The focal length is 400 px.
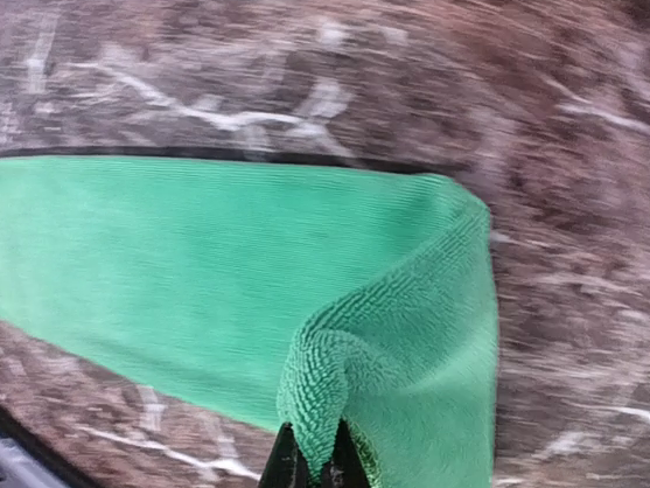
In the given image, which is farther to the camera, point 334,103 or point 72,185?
point 72,185

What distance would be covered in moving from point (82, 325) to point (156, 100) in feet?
0.563

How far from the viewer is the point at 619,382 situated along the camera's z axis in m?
0.160

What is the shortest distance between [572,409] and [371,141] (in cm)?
17.1

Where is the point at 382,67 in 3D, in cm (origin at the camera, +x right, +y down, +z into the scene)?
(2.7, -8.1, 17.0)

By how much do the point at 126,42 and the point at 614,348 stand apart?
323mm

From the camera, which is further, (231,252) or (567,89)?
(231,252)

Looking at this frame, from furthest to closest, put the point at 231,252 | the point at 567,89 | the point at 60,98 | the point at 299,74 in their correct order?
the point at 60,98, the point at 231,252, the point at 299,74, the point at 567,89

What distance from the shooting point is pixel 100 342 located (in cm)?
24.9

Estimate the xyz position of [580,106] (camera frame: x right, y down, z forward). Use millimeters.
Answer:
(115, -60, 147)

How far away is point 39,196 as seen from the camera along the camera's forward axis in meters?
0.246

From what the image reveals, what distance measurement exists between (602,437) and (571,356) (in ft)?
0.196

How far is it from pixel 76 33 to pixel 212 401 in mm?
267

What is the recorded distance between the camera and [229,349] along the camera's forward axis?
0.215 metres

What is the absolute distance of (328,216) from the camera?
18.8 centimetres

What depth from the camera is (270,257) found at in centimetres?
19.9

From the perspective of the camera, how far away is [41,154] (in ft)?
0.792

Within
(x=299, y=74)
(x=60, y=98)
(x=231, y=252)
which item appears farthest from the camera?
(x=60, y=98)

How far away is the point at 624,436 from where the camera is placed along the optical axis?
0.530 ft

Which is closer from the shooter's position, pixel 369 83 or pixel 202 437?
pixel 369 83

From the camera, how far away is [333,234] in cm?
18.9

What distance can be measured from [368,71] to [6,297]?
358 millimetres

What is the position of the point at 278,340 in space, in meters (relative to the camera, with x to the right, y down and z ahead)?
(-0.024, 0.050, 0.204)
